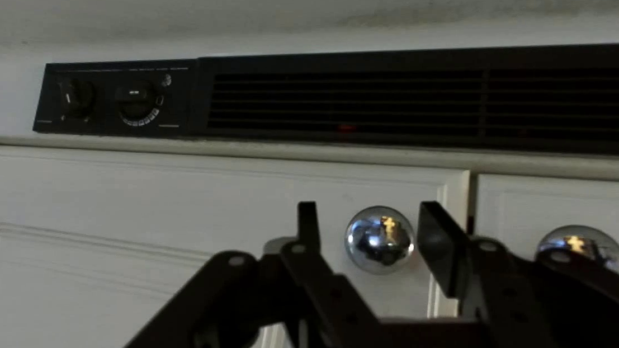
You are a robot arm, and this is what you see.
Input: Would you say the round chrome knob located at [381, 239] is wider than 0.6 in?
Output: yes
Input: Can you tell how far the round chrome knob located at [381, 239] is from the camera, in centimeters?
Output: 19.0 cm
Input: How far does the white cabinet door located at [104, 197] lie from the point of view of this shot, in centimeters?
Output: 27.0 cm
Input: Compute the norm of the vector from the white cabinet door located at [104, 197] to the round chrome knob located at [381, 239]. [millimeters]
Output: 184 mm
